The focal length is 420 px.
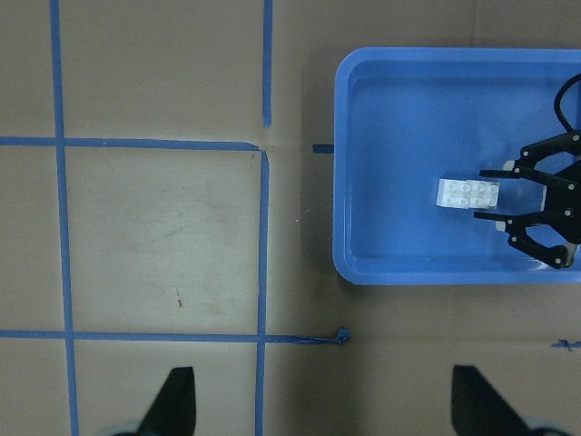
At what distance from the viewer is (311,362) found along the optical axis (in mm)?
542

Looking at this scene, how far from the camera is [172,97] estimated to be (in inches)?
19.28

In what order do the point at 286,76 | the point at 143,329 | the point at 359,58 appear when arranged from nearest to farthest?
the point at 359,58 → the point at 286,76 → the point at 143,329

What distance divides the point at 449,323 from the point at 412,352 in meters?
0.060

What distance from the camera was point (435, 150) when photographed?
503 millimetres

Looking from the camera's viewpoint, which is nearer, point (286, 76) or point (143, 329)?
point (286, 76)

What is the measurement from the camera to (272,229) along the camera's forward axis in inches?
20.28

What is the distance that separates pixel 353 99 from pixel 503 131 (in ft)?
0.602

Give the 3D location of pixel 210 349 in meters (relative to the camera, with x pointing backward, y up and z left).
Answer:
(-0.536, -0.165, 0.105)

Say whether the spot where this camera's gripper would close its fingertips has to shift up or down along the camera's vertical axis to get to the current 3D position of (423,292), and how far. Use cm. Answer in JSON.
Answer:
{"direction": "down", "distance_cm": 3.3}

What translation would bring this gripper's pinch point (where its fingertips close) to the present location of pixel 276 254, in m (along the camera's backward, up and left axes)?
(-0.360, 0.014, 0.033)

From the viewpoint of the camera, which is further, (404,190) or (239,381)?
(239,381)

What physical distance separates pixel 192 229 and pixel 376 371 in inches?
11.69

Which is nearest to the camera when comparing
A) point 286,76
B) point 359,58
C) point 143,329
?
point 359,58

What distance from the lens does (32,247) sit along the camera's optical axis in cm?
51.2

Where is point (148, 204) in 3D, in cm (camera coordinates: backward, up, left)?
(-50.8, 1.8, 17.4)

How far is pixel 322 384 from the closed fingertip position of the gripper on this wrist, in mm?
418

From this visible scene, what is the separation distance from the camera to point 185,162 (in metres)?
0.501

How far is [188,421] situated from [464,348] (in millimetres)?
490

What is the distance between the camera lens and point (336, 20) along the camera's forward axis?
0.480 metres

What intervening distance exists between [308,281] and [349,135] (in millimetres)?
184

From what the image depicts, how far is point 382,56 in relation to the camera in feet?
1.499

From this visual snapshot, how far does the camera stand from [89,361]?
21.08 inches

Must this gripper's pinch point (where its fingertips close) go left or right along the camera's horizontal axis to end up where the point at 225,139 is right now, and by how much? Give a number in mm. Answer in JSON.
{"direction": "left", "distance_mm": 92}

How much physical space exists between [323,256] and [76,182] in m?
0.310

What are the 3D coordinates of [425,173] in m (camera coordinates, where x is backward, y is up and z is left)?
(-0.507, 0.056, -0.159)

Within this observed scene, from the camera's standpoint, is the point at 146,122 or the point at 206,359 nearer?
the point at 146,122
